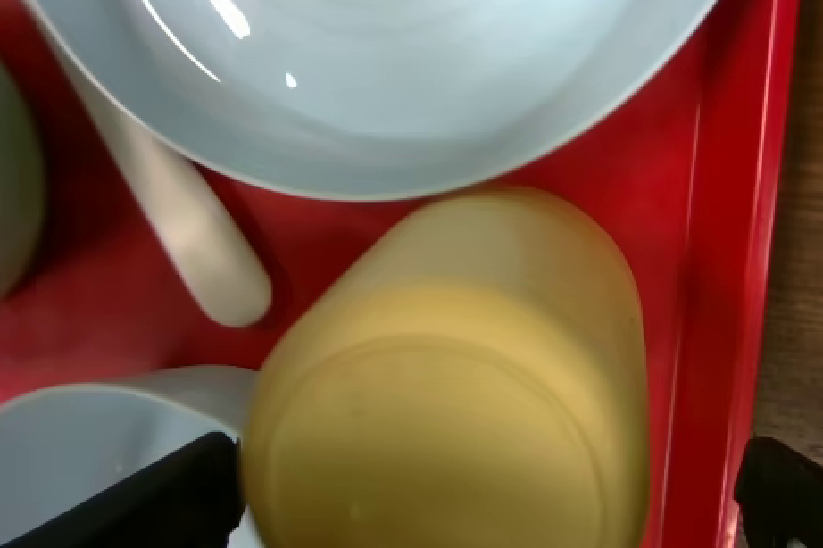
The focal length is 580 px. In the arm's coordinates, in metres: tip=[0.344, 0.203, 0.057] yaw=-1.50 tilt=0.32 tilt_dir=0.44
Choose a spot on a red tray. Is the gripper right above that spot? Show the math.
Red tray: at (668, 172)
Where the gripper would land: (485, 464)
Gap right in the picture ≈ 0.038 m
Gap up in the picture ≈ 0.048 m
Picture right, in the arm's axes = (cos(yaw), sin(yaw)) = (cos(-1.50), sin(-1.50)) = (0.071, -0.997)
Picture up, in the arm's axes = (-sin(yaw), cos(yaw)) = (0.997, 0.071)
Move = gap right * picture right + gap up * picture up = 0.038 * (0.071, -0.997) + 0.048 * (0.997, 0.071) = (0.051, -0.034) m
New position = tip + move = (0.344, 0.203) + (0.051, -0.034) = (0.395, 0.169) m
Distance to move = sqrt(0.051^2 + (-0.034)^2) = 0.061 m
Lined up (within 0.02 m)? 0.061 >= 0.02, so no
